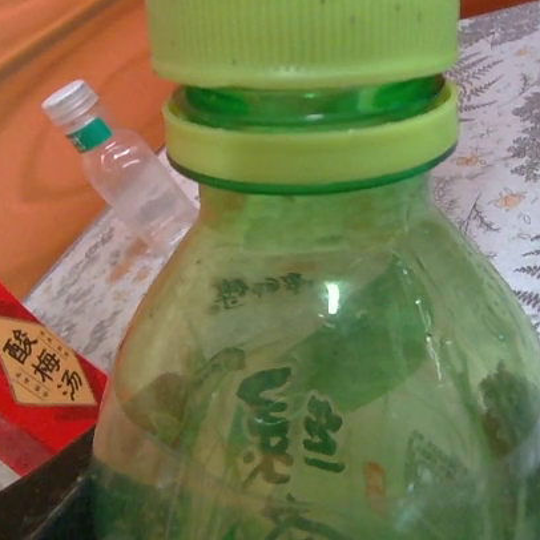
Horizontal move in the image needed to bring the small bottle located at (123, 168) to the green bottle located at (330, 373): right.
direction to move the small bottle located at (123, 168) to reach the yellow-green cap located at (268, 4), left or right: right
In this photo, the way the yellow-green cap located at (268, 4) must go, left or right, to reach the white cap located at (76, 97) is left.
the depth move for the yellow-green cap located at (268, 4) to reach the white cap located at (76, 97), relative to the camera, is farther
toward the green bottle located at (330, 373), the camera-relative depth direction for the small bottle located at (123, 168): closer
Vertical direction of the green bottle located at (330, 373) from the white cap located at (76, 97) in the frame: down
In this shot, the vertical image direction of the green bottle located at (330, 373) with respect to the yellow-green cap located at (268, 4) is down.
